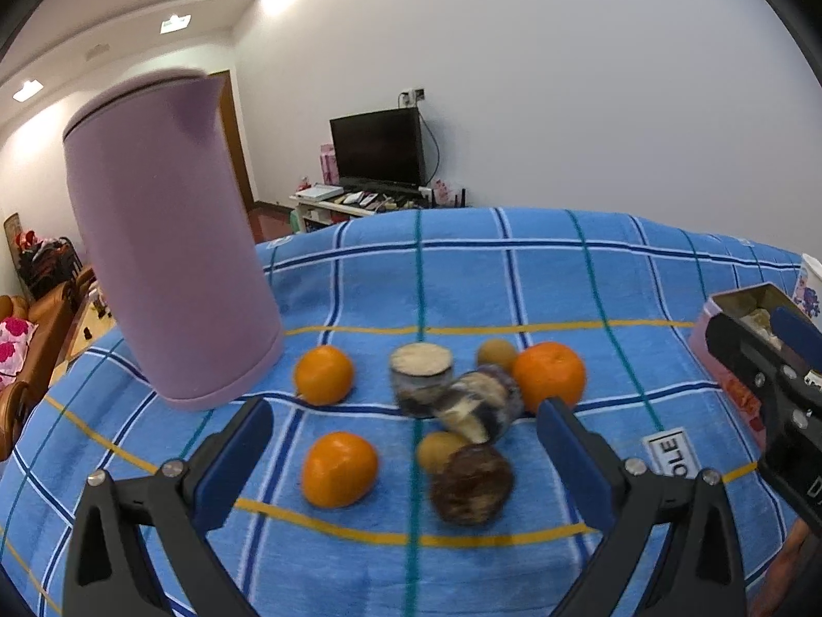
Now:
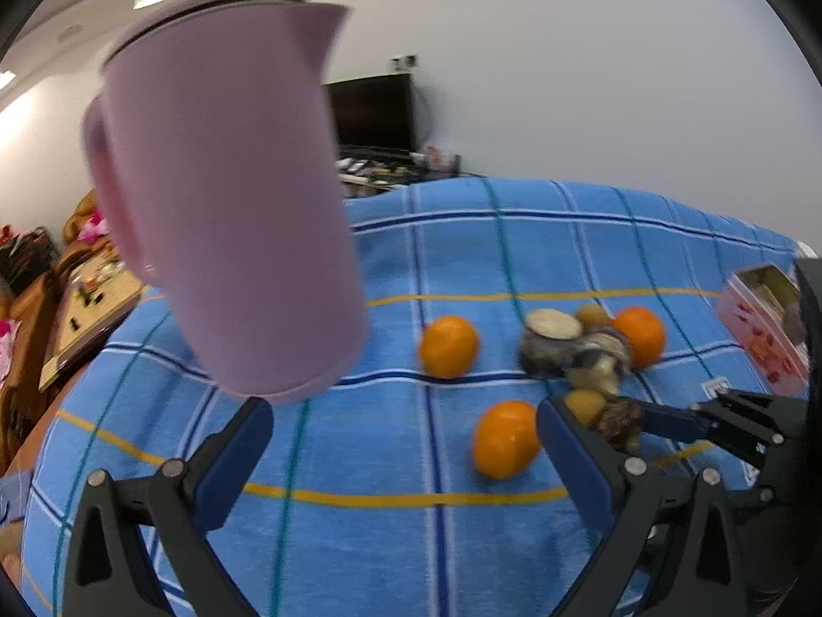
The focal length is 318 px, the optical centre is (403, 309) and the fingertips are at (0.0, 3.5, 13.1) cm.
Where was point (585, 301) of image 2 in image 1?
[502, 335]
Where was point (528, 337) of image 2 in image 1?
[392, 372]
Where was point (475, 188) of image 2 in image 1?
[406, 220]
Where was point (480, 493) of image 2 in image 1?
[302, 514]
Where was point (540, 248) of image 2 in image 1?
[462, 279]
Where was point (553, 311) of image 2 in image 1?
[431, 345]
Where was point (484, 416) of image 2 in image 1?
[317, 442]
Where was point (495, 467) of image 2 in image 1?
[313, 493]
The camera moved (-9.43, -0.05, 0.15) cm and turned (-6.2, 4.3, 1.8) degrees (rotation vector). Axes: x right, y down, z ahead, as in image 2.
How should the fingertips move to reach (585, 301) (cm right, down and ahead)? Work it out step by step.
In image 1: (502, 335)
Lens distortion: too large to triangulate
Depth ≈ 23.9 cm
Right of the camera ≈ 15.5 cm
Down from the camera ≈ -0.7 cm
Offset = (right, down, depth) − fingertips = (15.5, -0.7, 23.9) − (0.0, 3.5, 13.1) = (15.5, -4.2, 10.8) cm
If I closed now, would that point be between the fingertips? no
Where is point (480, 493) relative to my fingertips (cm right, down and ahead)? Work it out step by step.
In image 1: (302, 514)
Lens distortion: too large to triangulate
Depth ≈ 13.4 cm
Right of the camera ≈ 3.8 cm
Down from the camera ≈ 9.0 cm
Offset = (right, down, depth) − fingertips = (3.8, 9.0, 13.4) − (0.0, 3.5, 13.1) = (3.8, 5.5, 0.3) cm
If I closed now, would that point be between the fingertips? no
